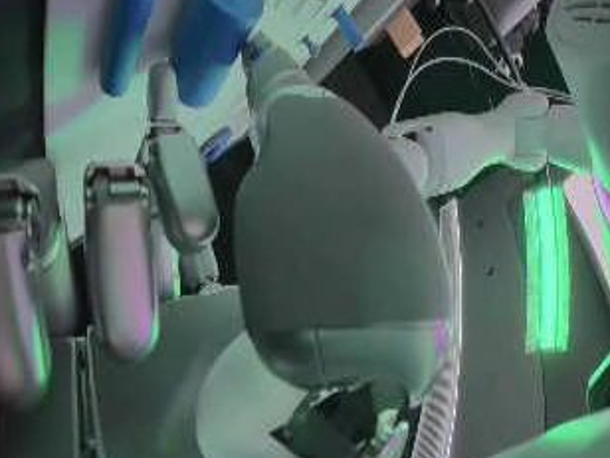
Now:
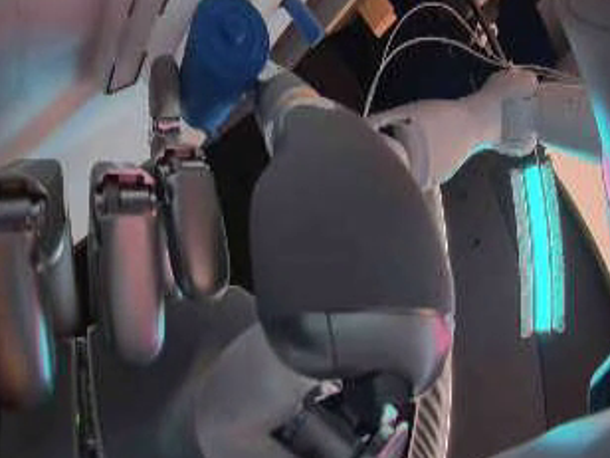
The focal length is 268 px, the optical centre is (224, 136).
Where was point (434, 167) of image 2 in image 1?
[449, 174]
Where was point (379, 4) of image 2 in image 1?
[407, 26]
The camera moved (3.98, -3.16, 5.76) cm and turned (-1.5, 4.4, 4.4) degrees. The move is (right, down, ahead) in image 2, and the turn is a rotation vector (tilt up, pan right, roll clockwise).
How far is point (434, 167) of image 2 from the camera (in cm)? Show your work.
In image 1: (449, 174)
Lens distortion: too large to triangulate
Depth ≈ 31.7 cm
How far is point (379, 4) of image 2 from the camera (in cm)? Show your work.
In image 1: (407, 26)
Lens distortion: too large to triangulate
Depth ≈ 167.5 cm
